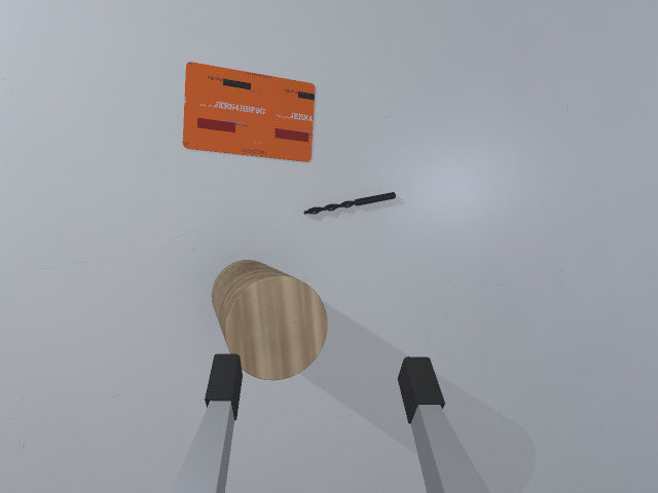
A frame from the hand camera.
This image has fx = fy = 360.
depth of the card near (247, 113)
I need it in centimeters.
23.3
distance from camera to the cylinder near (268, 319)? I need it in centimeters.
15.8
delta depth the spot at pixel (653, 109) vs the spot at pixel (499, 411)? I need it in centimeters.
5.3
